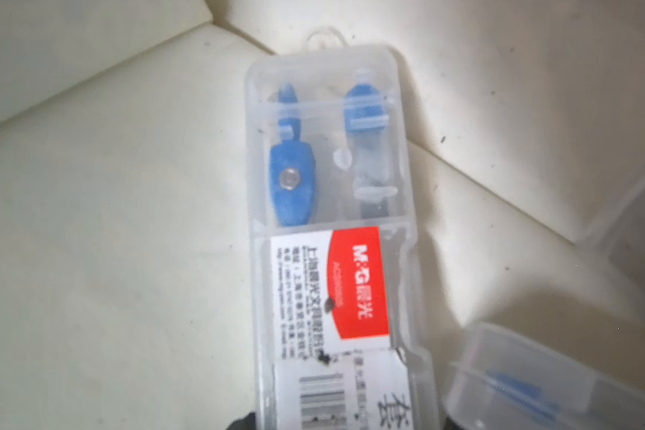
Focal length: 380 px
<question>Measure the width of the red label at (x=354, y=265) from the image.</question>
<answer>roughly 0.013 m</answer>
